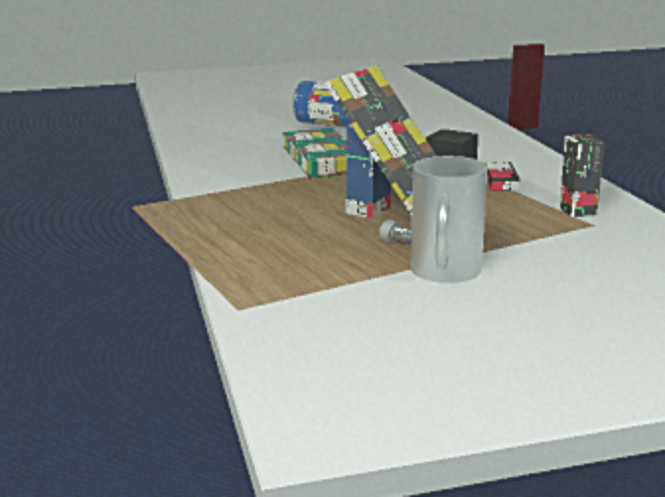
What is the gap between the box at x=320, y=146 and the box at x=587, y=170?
271 mm
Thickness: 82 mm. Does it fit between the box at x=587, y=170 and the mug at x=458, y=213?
Yes
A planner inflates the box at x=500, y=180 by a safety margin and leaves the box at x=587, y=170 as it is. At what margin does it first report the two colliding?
75 mm
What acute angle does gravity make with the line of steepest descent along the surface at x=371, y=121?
40°
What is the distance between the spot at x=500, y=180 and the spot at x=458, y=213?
296 mm
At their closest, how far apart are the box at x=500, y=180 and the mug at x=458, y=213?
221 mm
